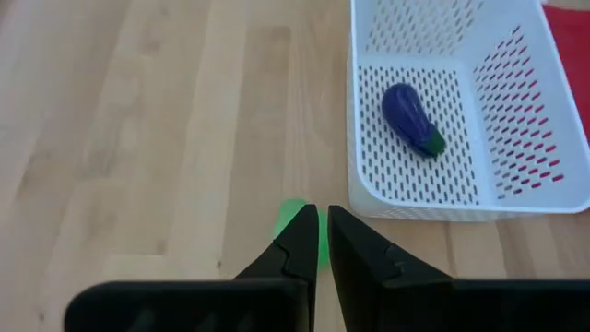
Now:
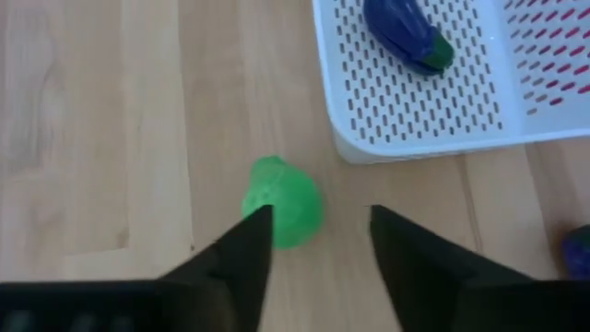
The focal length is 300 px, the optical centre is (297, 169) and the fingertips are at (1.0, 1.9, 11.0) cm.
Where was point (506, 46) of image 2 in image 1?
[484, 146]
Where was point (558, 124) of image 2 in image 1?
[522, 204]
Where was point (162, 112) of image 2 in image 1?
[215, 148]
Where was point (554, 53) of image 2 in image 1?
[516, 156]
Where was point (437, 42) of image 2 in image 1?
[434, 135]
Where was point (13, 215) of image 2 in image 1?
[76, 211]
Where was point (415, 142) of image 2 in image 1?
[411, 202]
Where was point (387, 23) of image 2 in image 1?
[398, 115]
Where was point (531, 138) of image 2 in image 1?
[501, 209]
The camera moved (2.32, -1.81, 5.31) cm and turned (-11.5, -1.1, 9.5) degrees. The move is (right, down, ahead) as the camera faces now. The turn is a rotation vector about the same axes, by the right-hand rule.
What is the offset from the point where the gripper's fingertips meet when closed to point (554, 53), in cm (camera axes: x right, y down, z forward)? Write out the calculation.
Match in image 1: (516, 156)
Lens distortion: small
With the camera's turn undone = (516, 156) rotated by (11.5, 1.1, -9.5) degrees = (524, 55)
Parallax in x = 524 - 554 = -30 px
Pixels from centre = 524 - 297 = 227 px
Depth = (focal length × move right - pixels from centre × move ahead) / parallax = (300 × 2.32 - 227 × 5.31) / (-30) = (696 - 1205.37) / (-30) = -509.37 / (-30) = 17.0 cm
Right of the camera ≈ 14.8 cm
Down from the camera ≈ -6.7 cm
From the fingertips = (right, down, depth) - fingertips = (14.8, -6.7, 17.0) - (1.0, 1.9, 11.0) = (13.8, -8.6, 6.0) cm
Between the fingers? no
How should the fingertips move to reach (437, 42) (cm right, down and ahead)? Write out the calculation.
Match in image 1: (434, 135)
Lens distortion: small
With the camera's turn undone = (434, 135) rotated by (11.5, 1.1, -9.5) degrees = (435, 47)
Parallax in y = 47 - 42 = 5 px, too small to triangulate
Estimated depth ≈ 18.8 cm
Right of the camera = (x - centre x) × depth / focal length = (437 - 297) × 18.8 / 300 = 8.8 cm
Down from the camera = (y - centre y) × depth / focal length = (42 - 169) × 18.8 / 300 = -8.0 cm
From the fingertips = (right, down, depth) - fingertips = (8.8, -8.0, 18.8) - (1.0, 1.9, 11.0) = (7.8, -9.9, 7.8) cm
Between the fingers? no
